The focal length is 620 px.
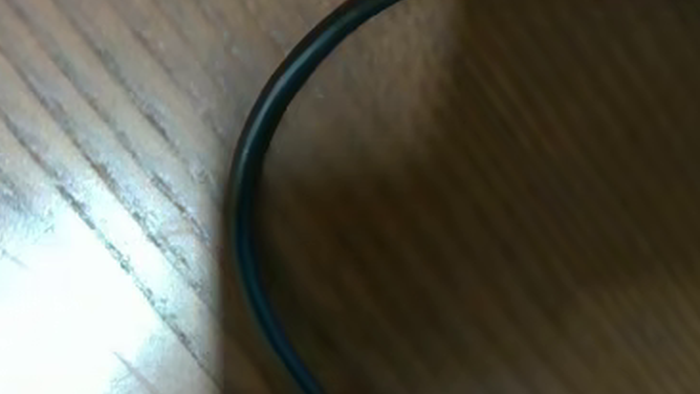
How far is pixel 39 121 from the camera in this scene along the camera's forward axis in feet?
0.362

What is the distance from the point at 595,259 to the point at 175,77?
0.287 feet

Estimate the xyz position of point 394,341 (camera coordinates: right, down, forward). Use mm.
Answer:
(9, 29, 122)

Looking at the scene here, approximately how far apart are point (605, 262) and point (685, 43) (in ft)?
0.144

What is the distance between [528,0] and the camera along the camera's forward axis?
115mm

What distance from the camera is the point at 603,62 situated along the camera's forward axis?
0.118m

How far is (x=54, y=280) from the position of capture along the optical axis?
11.5 cm

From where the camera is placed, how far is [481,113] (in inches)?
4.61

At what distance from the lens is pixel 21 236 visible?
113 mm

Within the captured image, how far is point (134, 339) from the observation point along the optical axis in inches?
4.63

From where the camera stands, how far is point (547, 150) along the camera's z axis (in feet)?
0.392

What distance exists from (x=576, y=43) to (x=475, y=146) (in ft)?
0.086

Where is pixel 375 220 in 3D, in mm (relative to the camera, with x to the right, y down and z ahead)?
(5, 5, 118)

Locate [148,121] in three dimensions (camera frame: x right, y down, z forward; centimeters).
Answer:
(-3.6, -1.3, 11.2)

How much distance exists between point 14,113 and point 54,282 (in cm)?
3.1

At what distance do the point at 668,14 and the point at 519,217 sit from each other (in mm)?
46

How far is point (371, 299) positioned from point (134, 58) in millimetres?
62

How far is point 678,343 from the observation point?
128mm
